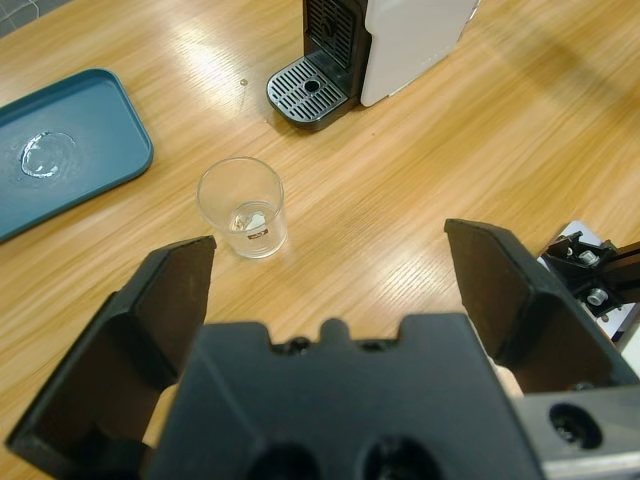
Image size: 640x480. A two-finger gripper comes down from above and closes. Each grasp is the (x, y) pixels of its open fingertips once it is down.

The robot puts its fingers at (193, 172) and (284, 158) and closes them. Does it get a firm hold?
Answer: No

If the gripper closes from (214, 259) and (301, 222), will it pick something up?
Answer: No

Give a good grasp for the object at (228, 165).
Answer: [[197, 220], [290, 186]]

